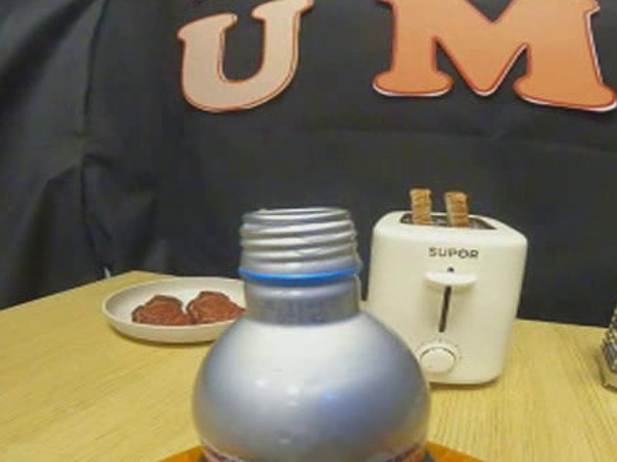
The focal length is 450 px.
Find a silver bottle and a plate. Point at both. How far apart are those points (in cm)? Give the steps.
Silver bottle: pixel (309, 380), depth ≈ 10.0 cm
Plate: pixel (180, 288), depth ≈ 59.1 cm
Difference across the image ≈ 17.6 cm
Depth difference = 59.1 − 10.0 = 49.1 cm
Total distance = √(difference across the image² + depth difference²) = √(17.6² + 49.1²) = 52.2 cm
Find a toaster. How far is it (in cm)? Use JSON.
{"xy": [449, 270], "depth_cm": 33.8}
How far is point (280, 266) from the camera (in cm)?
10.1
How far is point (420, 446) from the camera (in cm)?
11.5
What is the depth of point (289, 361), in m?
0.103
